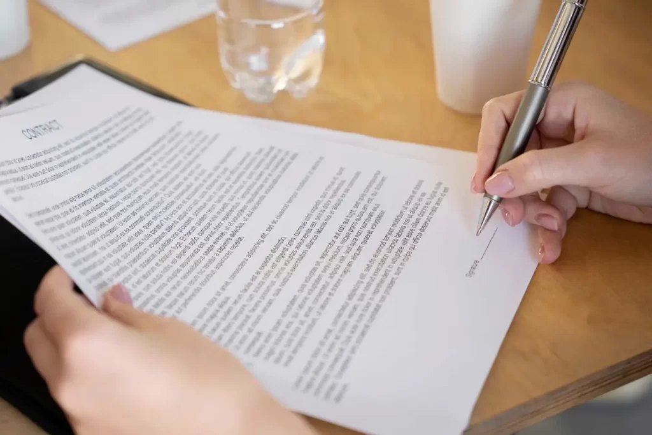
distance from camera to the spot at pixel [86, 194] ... 44.5 cm
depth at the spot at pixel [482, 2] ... 47.6 cm
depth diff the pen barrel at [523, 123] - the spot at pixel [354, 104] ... -9.4 cm
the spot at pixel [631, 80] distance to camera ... 54.2 cm
